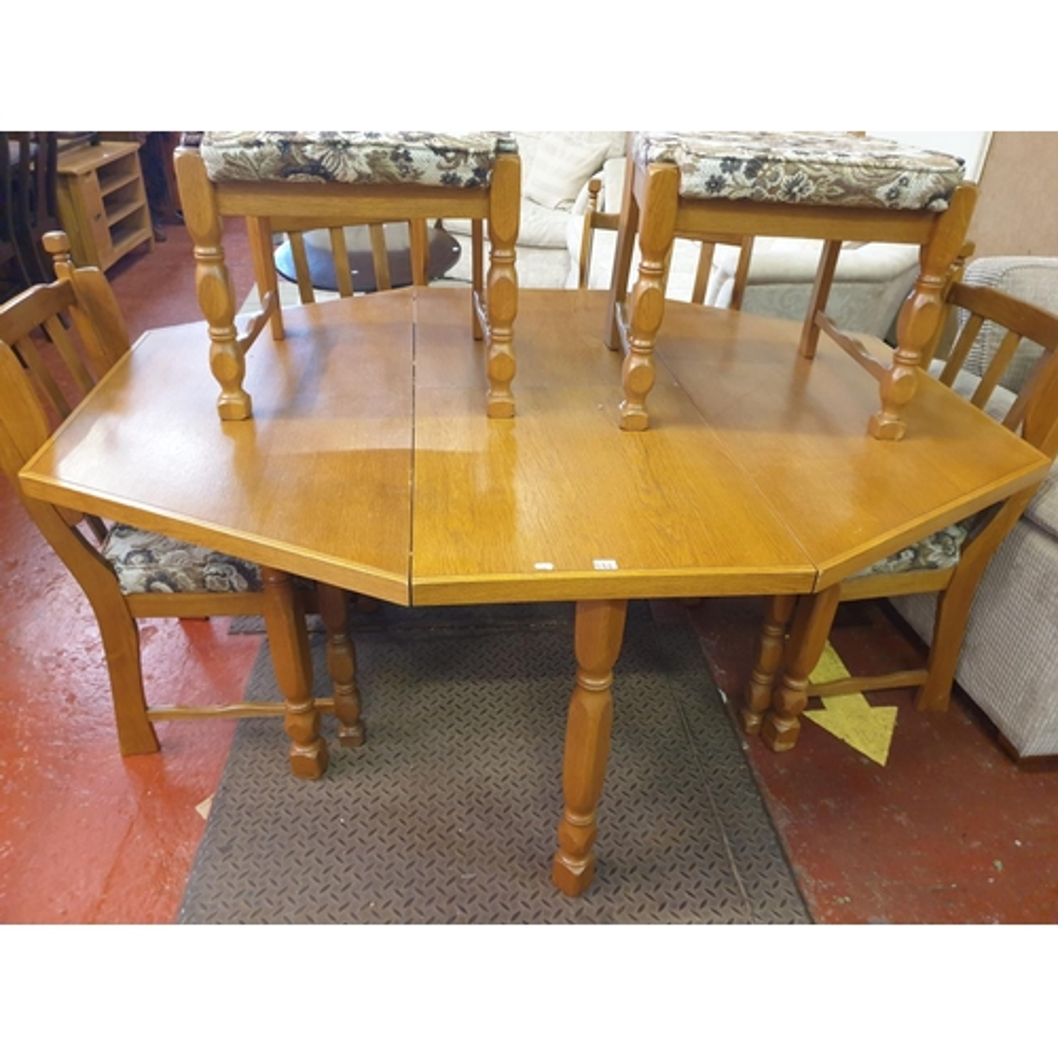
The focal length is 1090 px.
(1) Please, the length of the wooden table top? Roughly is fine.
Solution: 5 feet
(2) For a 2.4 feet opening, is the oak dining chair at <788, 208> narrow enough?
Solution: yes
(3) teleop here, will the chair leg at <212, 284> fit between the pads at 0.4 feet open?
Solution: yes
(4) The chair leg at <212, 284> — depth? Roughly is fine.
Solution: 6 feet
